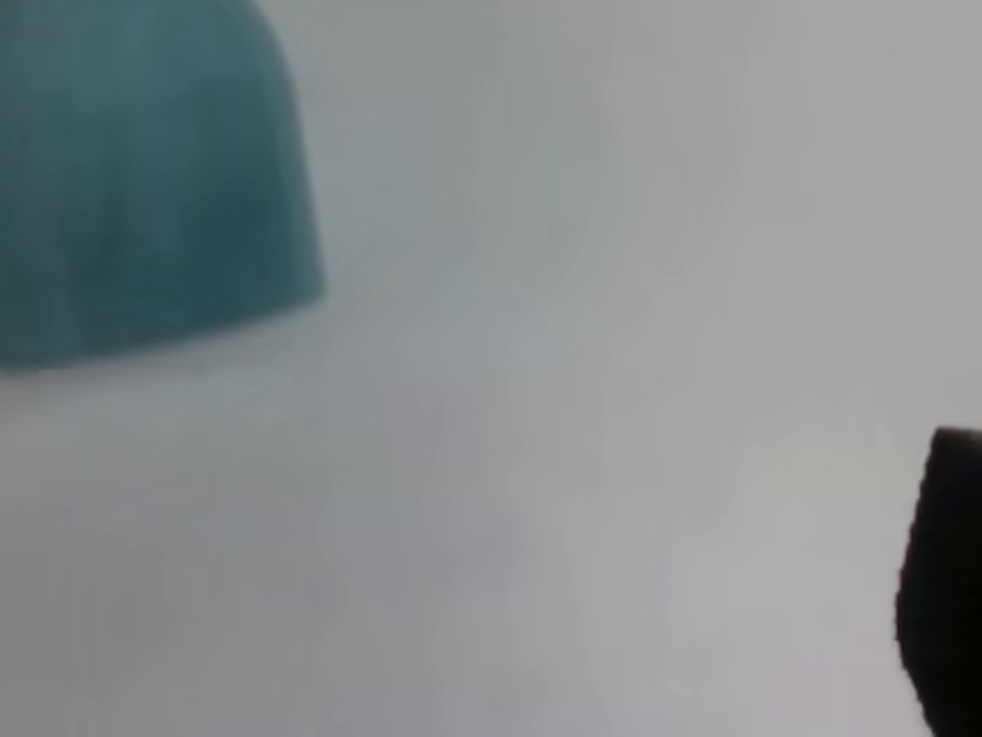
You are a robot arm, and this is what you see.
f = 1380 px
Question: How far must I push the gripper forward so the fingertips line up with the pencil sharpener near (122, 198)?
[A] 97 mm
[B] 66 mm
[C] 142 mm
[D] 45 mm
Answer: [A]

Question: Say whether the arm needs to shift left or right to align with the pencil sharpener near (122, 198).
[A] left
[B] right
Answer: [A]

